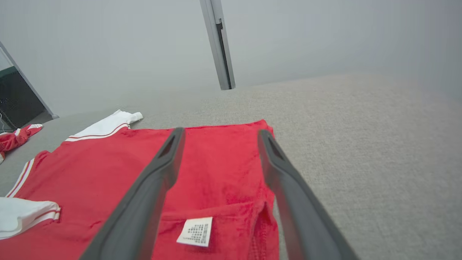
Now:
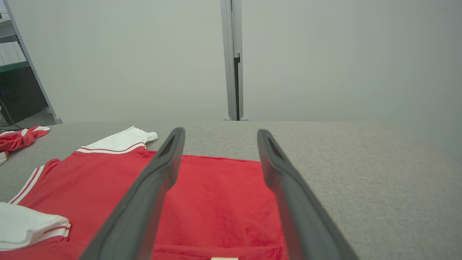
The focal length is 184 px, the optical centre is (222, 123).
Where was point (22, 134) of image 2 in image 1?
[16, 134]
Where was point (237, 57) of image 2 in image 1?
[220, 24]
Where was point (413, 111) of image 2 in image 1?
[412, 55]
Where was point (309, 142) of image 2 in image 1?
[295, 99]
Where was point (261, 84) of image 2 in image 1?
[248, 49]
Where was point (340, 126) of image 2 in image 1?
[330, 79]
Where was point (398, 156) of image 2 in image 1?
[389, 100]
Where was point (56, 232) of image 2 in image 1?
[47, 216]
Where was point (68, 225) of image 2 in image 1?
[57, 209]
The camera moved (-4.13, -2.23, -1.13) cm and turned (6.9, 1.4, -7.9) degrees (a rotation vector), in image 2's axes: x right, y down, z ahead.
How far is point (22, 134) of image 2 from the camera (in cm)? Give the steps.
In image 1: (16, 134)
Lens distortion: too large to triangulate
Depth by eye ≈ 46.2 cm
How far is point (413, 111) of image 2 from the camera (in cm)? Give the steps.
In image 1: (412, 55)
Lens distortion: too large to triangulate
Depth by eye ≈ 63.8 cm
